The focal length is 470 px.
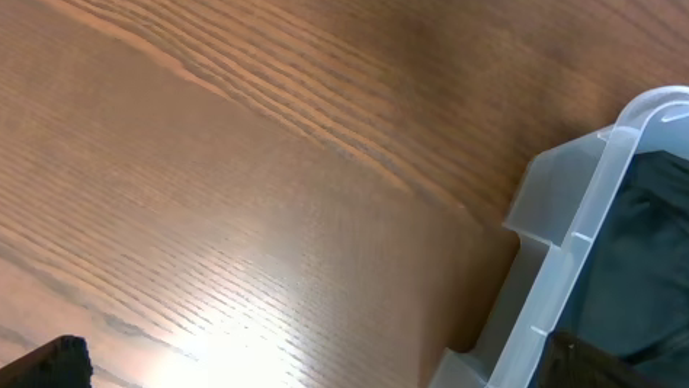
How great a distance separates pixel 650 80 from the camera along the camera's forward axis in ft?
1.246

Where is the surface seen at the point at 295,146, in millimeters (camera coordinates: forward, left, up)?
(360, 38, 37)

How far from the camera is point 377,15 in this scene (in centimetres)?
36.4

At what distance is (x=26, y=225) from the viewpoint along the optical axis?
13.51 inches

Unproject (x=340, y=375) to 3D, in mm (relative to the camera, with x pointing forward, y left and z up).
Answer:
(363, 3, -139)

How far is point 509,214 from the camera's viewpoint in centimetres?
36.9

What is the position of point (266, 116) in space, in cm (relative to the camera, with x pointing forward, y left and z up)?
(35.8, 6.0, 5.9)

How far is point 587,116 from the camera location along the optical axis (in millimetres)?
376

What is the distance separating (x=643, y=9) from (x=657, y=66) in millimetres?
45

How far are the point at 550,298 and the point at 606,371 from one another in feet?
0.581

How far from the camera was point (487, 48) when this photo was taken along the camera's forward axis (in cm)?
37.1

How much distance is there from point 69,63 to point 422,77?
0.894ft

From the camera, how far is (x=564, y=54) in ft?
1.230

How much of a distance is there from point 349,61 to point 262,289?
187 millimetres

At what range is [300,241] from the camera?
0.360m

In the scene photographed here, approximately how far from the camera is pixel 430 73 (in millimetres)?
367

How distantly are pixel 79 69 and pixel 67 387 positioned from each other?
0.332 metres

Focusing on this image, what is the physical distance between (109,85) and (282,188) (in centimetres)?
15.5
